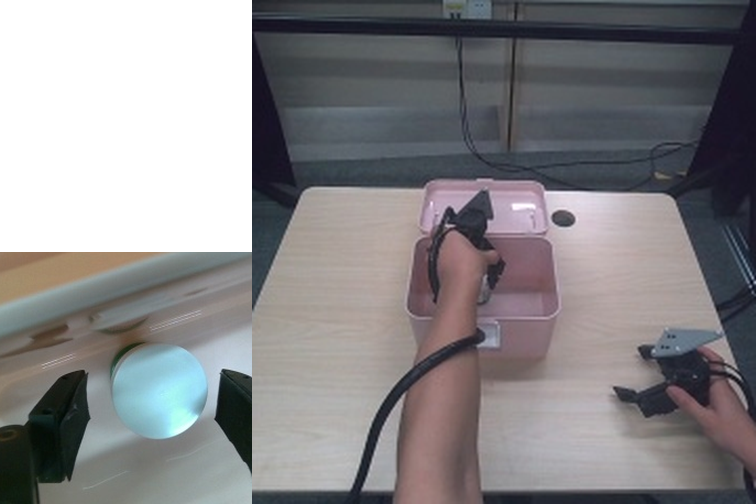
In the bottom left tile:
- will need to grip the round pale-capped container at (157,390), how wide is it
(A) 4.0 cm (B) 1.1 cm (C) 2.1 cm (D) 0.6 cm
- (A)
- How far off is the round pale-capped container at (157,390) from whoever took this picture?
(A) 9.8 cm (B) 17.9 cm
- (A)
